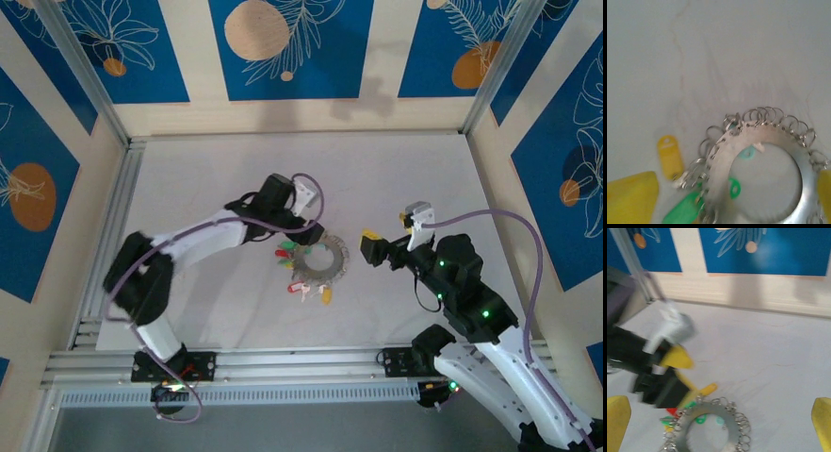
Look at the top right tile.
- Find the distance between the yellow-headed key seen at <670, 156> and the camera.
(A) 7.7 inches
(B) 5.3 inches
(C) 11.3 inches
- A
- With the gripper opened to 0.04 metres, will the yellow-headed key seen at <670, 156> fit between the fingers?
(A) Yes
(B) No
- A
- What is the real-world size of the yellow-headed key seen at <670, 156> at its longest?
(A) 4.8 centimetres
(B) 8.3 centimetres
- A
